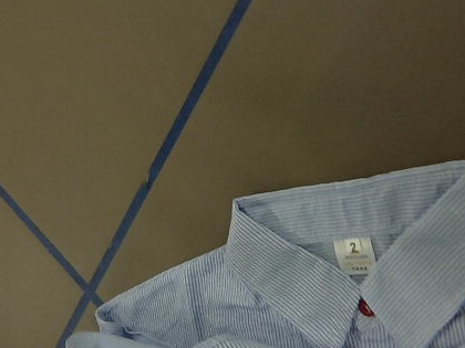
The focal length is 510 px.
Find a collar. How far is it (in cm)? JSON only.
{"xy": [455, 227], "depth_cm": 29.2}
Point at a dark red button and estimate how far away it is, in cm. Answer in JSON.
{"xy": [363, 307], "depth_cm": 33.0}
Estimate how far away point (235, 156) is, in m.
0.371
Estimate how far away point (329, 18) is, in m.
0.324
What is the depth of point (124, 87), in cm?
42.0
